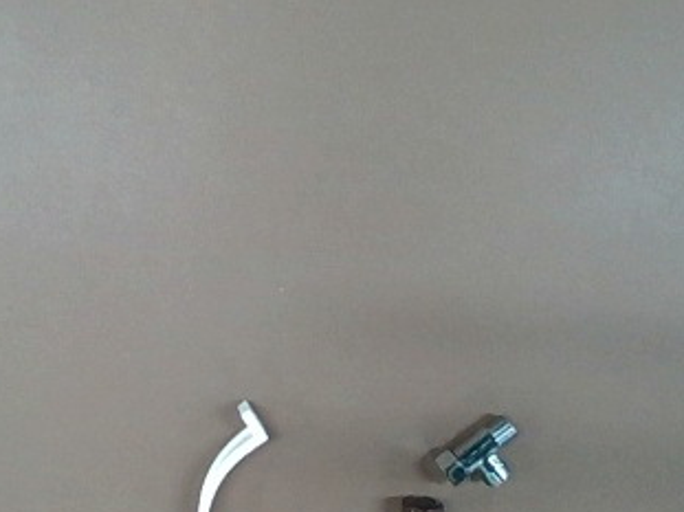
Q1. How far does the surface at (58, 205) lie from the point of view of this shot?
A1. 56.9 centimetres

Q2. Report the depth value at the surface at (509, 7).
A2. 60.2 centimetres

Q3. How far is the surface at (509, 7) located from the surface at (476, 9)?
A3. 2.2 centimetres

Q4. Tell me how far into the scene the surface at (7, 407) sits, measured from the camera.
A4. 57.1 centimetres

